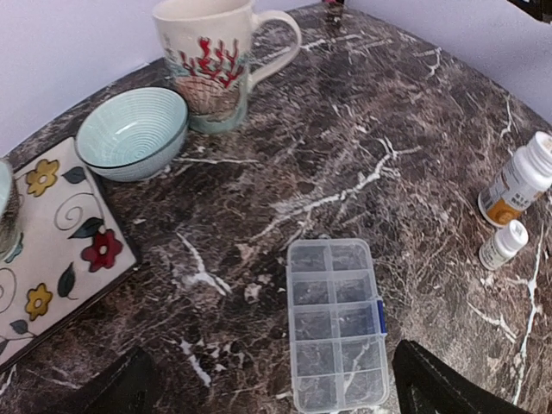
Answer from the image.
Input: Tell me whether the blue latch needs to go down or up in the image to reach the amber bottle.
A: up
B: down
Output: A
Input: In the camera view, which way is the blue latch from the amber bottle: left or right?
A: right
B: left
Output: B
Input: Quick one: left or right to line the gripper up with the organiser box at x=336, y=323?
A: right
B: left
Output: A
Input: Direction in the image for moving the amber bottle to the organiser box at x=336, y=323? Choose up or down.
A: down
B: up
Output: A
